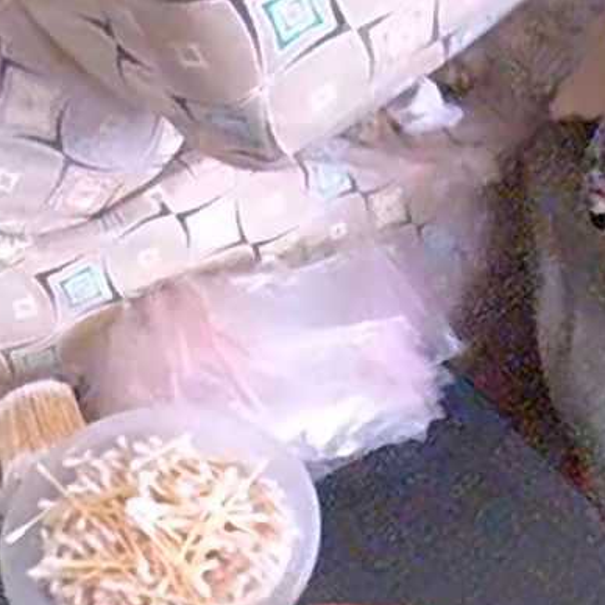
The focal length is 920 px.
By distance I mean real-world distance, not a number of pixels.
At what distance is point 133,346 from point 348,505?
0.599ft

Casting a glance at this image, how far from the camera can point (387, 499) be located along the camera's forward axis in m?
0.597

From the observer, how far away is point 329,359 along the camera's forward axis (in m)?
0.635

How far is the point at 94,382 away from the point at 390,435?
0.685 feet

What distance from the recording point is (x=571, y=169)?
30.24 inches

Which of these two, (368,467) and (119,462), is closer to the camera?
(119,462)

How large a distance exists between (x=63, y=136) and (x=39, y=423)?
0.595 ft

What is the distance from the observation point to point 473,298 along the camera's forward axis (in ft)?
2.677

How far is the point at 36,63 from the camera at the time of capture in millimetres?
519

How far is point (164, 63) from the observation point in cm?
44.2

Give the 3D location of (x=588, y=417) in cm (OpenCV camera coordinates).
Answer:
(23.9, 9.6, 77.0)

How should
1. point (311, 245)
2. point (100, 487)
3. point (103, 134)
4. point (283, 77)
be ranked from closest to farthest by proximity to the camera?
point (283, 77), point (100, 487), point (103, 134), point (311, 245)

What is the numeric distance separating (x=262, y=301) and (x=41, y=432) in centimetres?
17.5

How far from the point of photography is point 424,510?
59.7cm

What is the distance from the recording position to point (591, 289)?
0.727m

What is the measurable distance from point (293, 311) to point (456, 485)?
0.163m

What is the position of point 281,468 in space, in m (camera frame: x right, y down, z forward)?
(-0.012, 0.097, 0.532)

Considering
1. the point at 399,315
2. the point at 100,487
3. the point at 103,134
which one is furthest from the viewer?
the point at 399,315

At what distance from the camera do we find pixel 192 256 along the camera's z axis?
2.196 feet

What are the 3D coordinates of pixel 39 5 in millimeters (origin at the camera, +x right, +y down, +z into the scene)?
(-138, -156, 490)

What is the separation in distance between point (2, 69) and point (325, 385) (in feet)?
0.928

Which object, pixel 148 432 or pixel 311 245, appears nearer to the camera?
pixel 148 432
